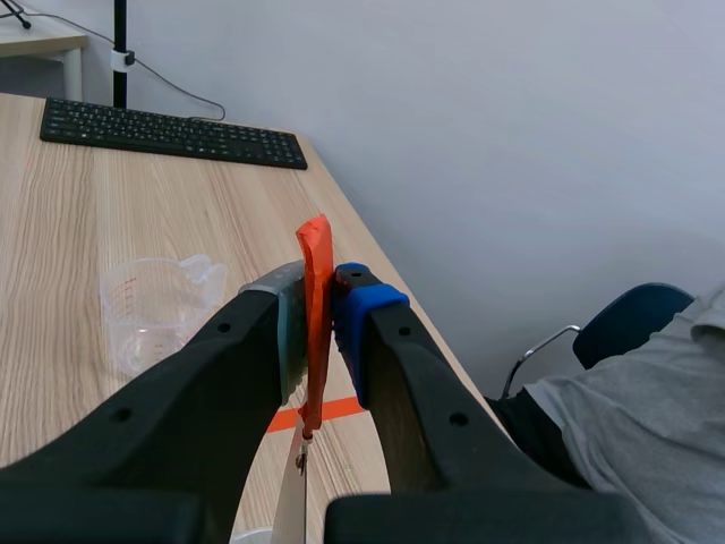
pixel (436,424) camera depth	6.5 cm
pixel (316,113) range from camera	92.0 cm
pixel (522,353) depth value	107.3 cm
